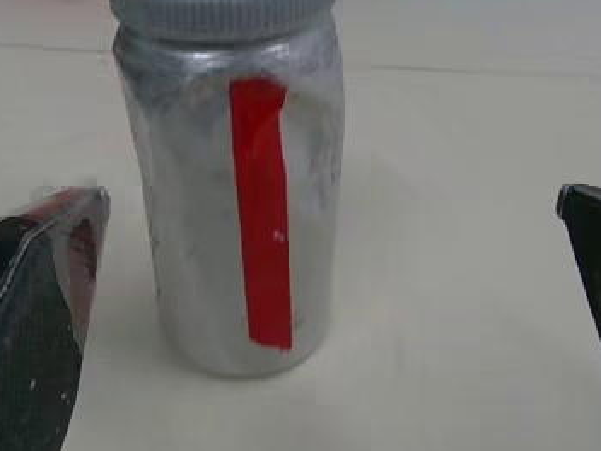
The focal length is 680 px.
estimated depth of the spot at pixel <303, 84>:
5.6 in
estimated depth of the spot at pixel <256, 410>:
7.1 in
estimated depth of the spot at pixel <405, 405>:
7.2 in
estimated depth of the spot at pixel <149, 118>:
5.7 in
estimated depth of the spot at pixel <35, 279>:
2.8 in
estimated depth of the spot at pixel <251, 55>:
5.4 in
